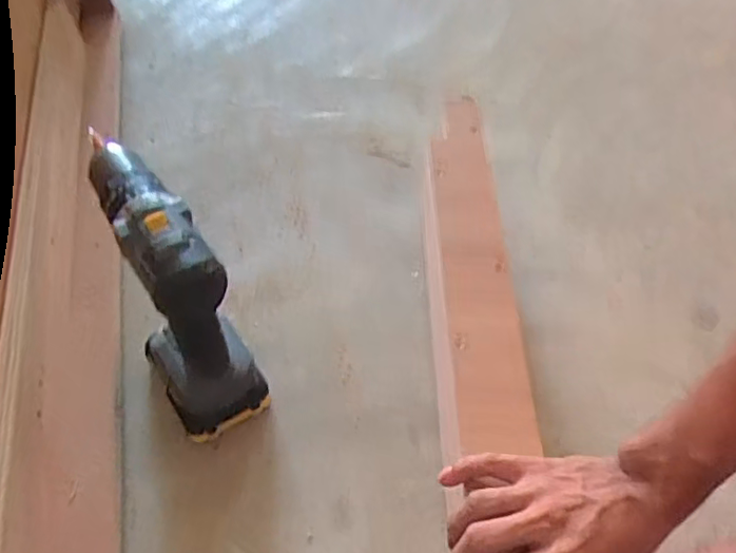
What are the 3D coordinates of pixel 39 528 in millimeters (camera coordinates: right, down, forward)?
(-236, 181, 467)

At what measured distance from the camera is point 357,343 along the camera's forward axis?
0.63 m

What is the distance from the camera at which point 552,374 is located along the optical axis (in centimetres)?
63.5

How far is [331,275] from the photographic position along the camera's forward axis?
69.3 cm

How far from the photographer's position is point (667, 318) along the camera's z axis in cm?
67.6

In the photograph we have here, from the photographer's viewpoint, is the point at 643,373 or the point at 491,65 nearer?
the point at 643,373

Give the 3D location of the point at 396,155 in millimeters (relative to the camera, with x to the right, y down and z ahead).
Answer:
(37, -153, 824)

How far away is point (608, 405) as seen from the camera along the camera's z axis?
0.61m

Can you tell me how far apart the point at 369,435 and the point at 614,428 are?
0.747 feet

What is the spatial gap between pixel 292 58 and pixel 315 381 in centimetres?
58.7

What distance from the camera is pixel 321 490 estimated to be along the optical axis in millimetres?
549

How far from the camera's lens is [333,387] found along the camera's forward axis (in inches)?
23.85

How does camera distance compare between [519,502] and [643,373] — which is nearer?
[519,502]

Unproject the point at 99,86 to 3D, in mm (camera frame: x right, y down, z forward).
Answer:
(-347, -246, 840)

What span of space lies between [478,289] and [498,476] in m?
0.17

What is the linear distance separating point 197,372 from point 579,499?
0.993 feet

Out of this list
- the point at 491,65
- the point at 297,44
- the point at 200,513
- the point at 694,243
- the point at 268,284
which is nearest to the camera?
the point at 200,513

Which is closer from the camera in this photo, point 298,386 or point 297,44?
point 298,386

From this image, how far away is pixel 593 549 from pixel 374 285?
34.7cm

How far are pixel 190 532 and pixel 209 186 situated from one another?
423 millimetres

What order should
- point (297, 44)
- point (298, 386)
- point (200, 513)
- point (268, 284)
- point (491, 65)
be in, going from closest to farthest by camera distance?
point (200, 513)
point (298, 386)
point (268, 284)
point (297, 44)
point (491, 65)

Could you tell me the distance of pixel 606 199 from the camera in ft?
2.52

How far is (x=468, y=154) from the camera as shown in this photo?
69.2cm
